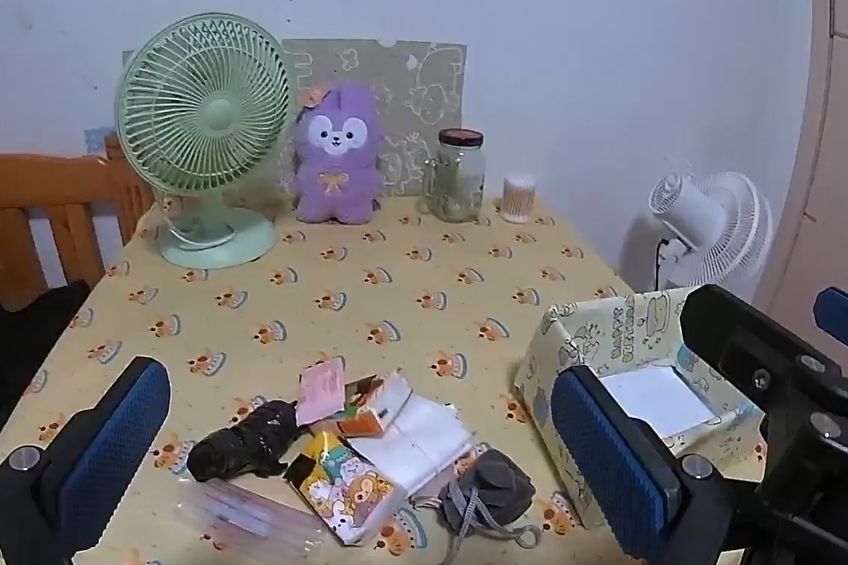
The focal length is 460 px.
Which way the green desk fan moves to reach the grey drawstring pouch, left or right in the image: right.
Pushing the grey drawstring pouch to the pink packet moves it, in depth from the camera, farther
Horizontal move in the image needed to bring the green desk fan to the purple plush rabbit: right.
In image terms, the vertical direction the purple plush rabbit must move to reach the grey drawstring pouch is down.
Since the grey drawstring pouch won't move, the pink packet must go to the right in the image to meet it.
